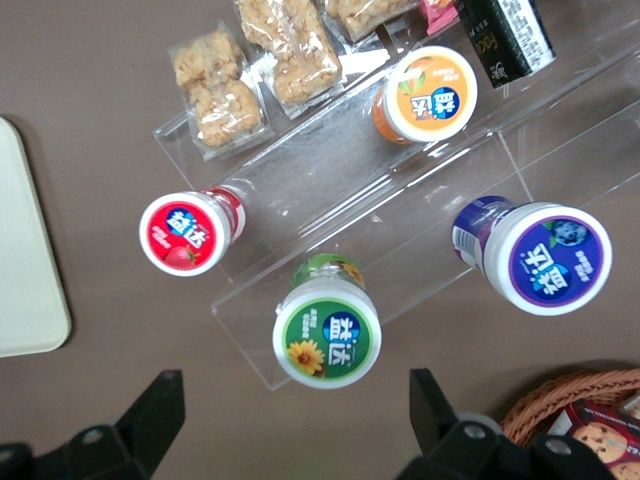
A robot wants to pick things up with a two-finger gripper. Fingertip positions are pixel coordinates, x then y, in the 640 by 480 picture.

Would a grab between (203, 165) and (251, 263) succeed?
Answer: No

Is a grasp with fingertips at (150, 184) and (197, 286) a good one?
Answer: Yes

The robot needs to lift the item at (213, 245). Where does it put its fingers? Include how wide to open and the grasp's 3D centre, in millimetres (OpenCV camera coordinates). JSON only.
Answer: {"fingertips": [[173, 179], [221, 276]], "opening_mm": 76, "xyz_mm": [-90, -8, 274]}

